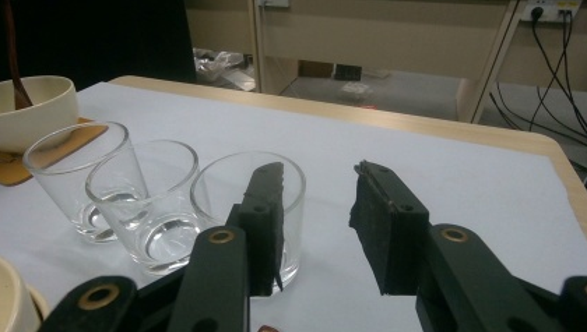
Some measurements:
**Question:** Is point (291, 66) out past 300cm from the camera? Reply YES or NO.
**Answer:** NO

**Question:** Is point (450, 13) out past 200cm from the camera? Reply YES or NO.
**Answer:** NO

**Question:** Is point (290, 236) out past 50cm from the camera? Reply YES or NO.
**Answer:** NO

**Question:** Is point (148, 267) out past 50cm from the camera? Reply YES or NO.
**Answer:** NO

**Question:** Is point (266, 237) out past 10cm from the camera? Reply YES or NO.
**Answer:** NO

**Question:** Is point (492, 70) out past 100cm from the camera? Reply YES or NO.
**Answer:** YES

